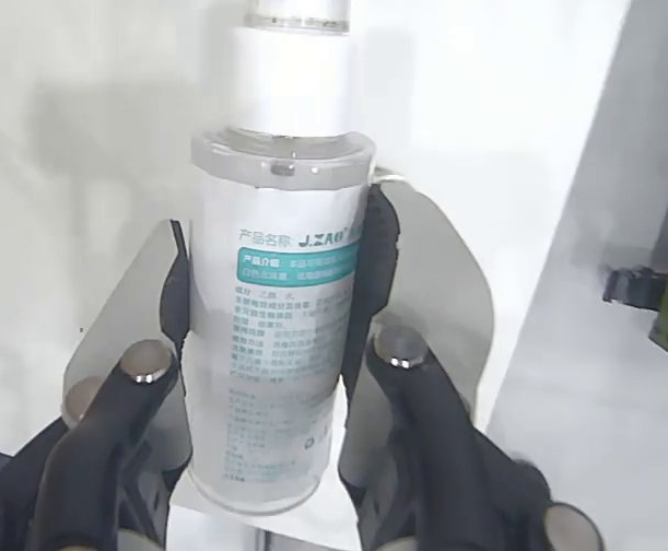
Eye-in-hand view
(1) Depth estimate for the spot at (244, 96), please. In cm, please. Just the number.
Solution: 9.7
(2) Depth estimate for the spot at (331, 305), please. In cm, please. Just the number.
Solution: 11.1
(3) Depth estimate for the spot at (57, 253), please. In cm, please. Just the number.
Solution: 21.7
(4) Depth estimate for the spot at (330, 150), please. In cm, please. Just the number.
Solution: 9.9
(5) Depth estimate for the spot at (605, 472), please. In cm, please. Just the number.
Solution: 94.8
